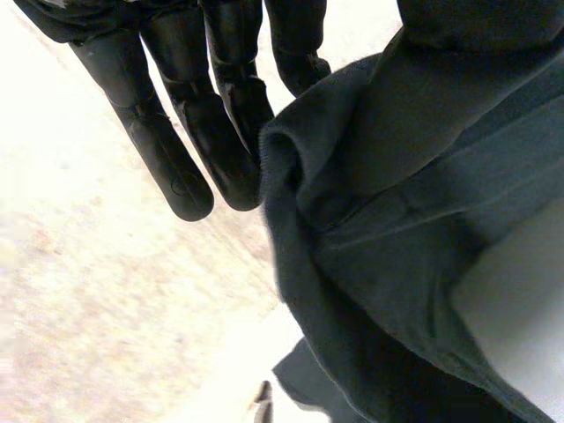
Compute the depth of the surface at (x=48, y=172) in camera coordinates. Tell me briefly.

About 63.1 cm.

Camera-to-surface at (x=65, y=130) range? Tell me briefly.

Somewhere near 64.5 cm.

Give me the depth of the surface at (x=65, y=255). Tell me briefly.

Its depth is about 62.8 cm.

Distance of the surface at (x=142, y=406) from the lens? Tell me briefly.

64.6 cm.

